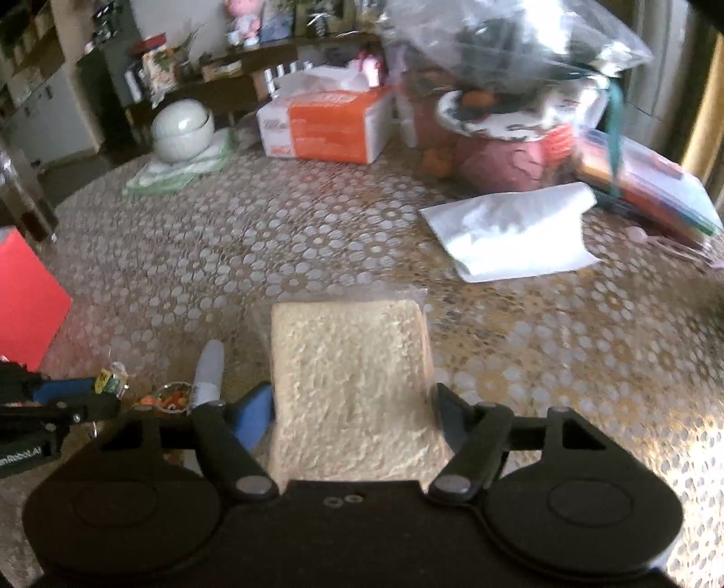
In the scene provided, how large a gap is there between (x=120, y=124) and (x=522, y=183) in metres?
2.79

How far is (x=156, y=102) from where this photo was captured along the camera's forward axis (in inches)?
60.85

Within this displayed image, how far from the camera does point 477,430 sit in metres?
0.08

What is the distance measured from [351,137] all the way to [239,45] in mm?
1783

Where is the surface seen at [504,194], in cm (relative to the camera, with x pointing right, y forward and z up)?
(12.3, 24.8, 9.4)

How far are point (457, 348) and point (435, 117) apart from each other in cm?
21.3

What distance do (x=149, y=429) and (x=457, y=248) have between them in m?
0.23

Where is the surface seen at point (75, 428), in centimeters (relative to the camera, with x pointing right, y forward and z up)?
(-21.4, 18.0, -9.2)

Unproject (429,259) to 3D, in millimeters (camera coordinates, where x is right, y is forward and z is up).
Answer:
(55, 248, 37)

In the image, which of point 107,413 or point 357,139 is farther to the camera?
point 357,139

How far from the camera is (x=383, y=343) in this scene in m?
0.15

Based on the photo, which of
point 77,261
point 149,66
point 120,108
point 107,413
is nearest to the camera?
point 107,413

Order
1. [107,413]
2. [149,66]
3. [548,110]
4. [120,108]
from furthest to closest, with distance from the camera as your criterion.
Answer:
1. [120,108]
2. [149,66]
3. [548,110]
4. [107,413]

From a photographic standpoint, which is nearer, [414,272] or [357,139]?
[414,272]

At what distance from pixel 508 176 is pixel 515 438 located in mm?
246

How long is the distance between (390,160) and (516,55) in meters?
0.19

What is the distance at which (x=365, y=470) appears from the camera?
0.12 m

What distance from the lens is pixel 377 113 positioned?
1.012 feet

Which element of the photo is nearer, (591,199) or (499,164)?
(591,199)

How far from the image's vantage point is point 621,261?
0.23 metres

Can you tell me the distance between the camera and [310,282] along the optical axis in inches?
9.62

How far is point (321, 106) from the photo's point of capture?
0.30 metres

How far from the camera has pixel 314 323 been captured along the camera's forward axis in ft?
0.51
